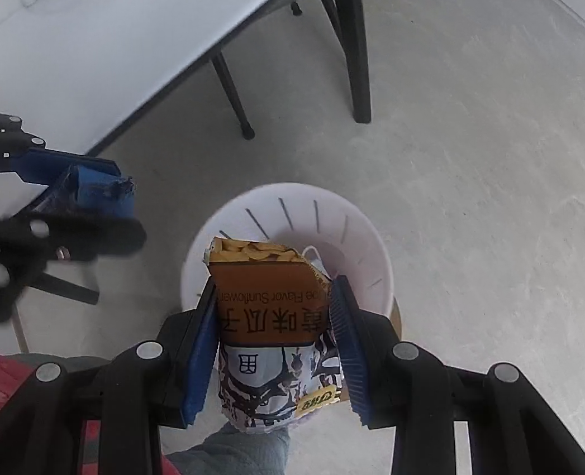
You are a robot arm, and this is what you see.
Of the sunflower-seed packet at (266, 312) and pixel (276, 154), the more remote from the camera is pixel (276, 154).
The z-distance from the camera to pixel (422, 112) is 0.989m.
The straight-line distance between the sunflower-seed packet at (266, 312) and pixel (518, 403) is 0.074m.
